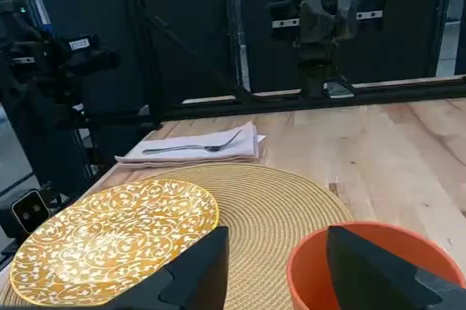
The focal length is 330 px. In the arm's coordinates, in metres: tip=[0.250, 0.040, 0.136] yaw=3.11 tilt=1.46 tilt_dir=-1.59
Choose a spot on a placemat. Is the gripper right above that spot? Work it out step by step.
Placemat: pixel (275, 205)
Spot straight below the gripper: below the picture
Error right in the picture ≈ 0.004 m
Error up in the picture ≈ 0.251 m
Picture right, in the arm's axes = (cos(yaw), sin(yaw)) = (cos(3.11), sin(3.11)) = (-1.000, 0.032)
Picture up, in the arm's axes = (-sin(yaw), cos(yaw)) = (-0.032, -1.000)
Move = error right * picture right + error up * picture up = 0.004 * (-1.000, 0.032) + 0.251 * (-0.032, -1.000) = (-0.012, -0.251) m
Goal = tip + move = (0.250, 0.040) + (-0.012, -0.251) = (0.238, -0.211) m
Length of the move = sqrt((-0.012)^2 + (-0.251)^2) = 0.251 m
Lined up (within 0.02 m)? 0.251 >= 0.02, so no
